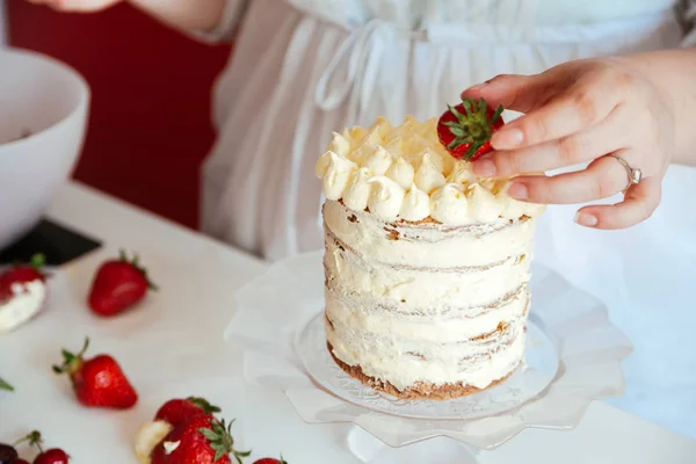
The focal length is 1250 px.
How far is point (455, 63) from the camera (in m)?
0.876
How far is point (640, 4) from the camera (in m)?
0.852
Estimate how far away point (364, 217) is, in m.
0.686
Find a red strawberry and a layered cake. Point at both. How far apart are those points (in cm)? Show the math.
Red strawberry: at (98, 381), depth: about 76.0 cm
Layered cake: at (421, 263), depth: about 68.2 cm
Offset in the image plane: about 20.6 cm
Depth offset = 76.0 - 68.2 = 7.8 cm
Straight-line distance = sqrt(offset in the image plane^2 + depth offset^2) = sqrt(20.6^2 + 7.8^2) = 22.0 cm
